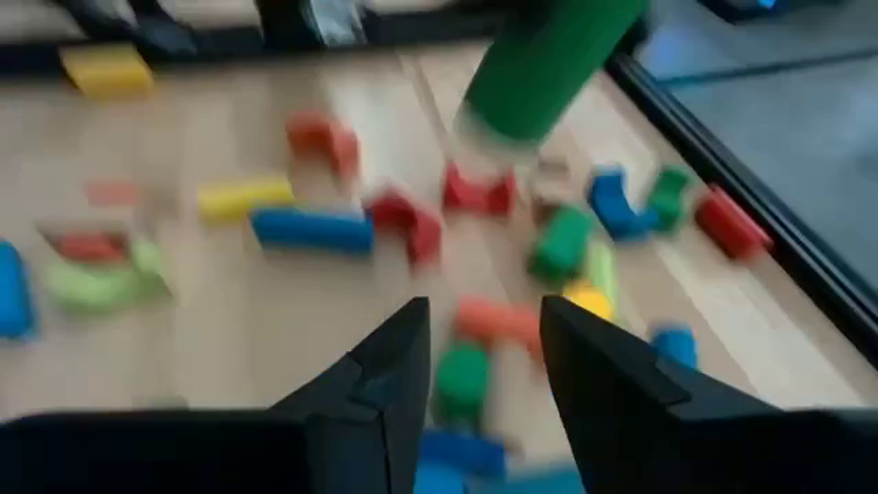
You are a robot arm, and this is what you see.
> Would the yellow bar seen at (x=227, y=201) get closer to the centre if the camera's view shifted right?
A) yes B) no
B) no
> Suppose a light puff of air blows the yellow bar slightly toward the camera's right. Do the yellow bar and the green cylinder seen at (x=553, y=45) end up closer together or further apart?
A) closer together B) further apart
A) closer together
